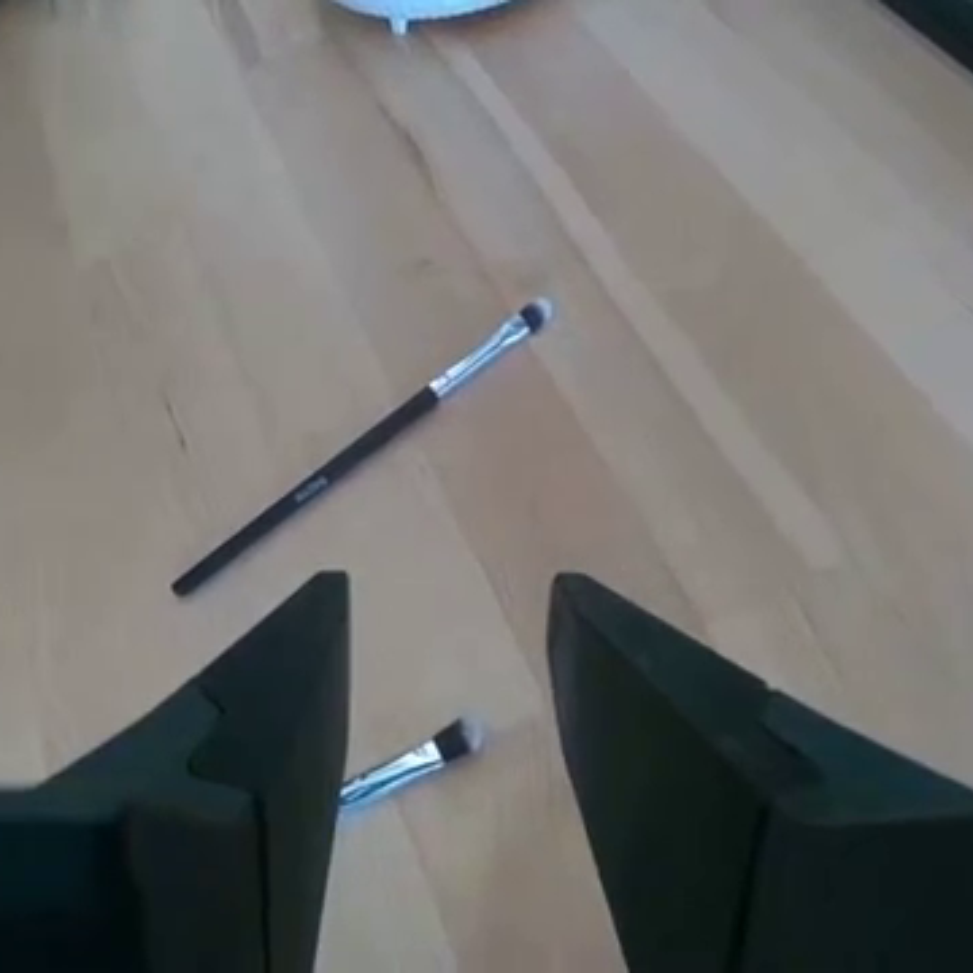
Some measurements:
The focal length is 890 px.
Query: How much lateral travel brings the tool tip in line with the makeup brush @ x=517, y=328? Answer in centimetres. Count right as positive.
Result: 4
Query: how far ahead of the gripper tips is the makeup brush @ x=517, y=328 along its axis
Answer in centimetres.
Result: 20
